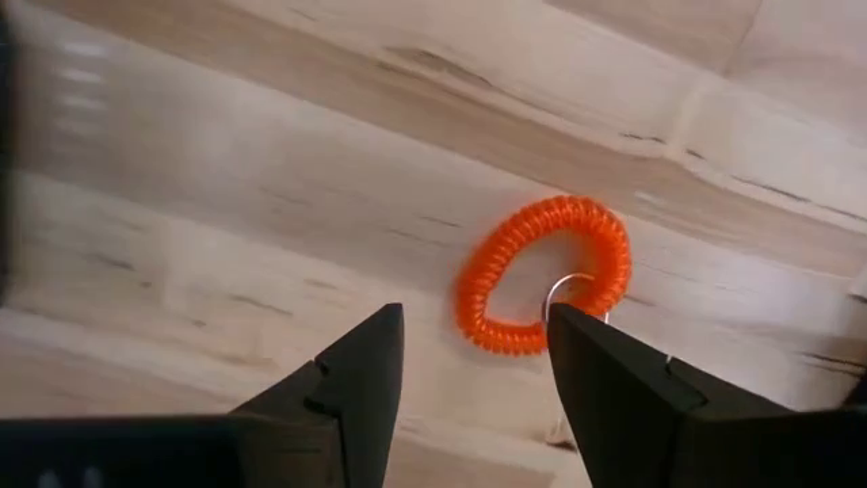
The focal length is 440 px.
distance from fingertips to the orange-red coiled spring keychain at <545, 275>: 39 mm
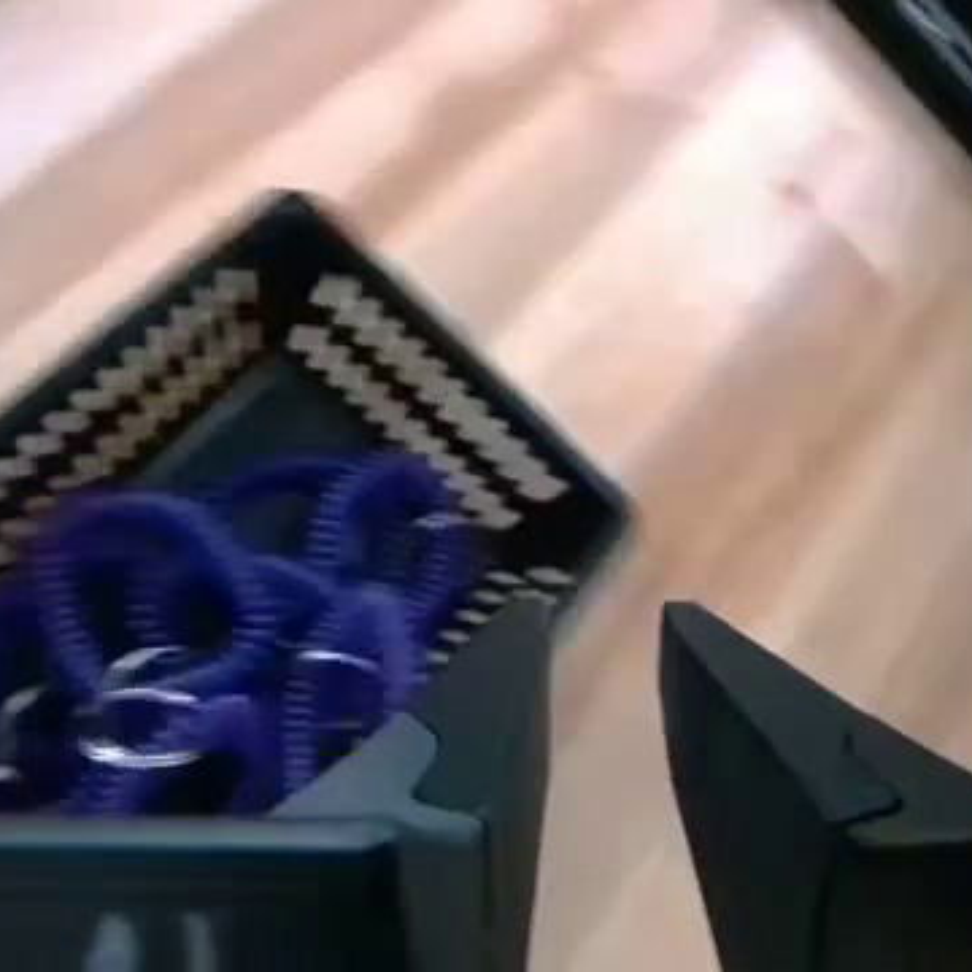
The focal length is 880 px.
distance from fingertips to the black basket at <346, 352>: 143 mm
